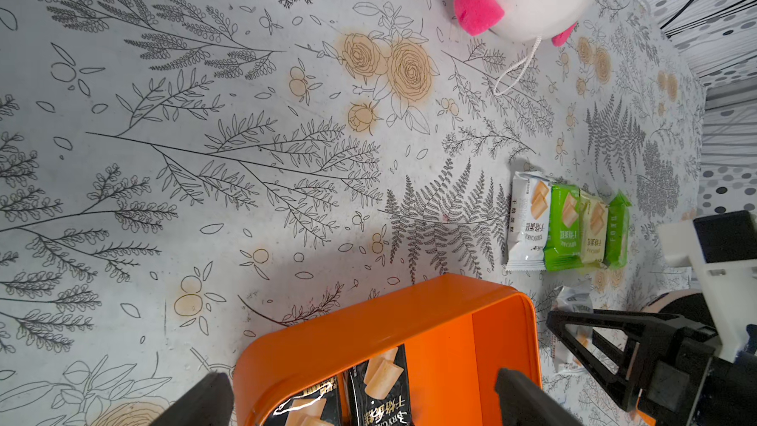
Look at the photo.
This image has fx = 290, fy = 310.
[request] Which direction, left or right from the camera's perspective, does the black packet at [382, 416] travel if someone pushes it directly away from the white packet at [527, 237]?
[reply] left
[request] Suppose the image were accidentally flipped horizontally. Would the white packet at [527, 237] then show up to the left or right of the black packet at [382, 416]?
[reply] left
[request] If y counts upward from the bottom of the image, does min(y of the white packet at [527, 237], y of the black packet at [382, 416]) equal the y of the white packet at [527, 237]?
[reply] no
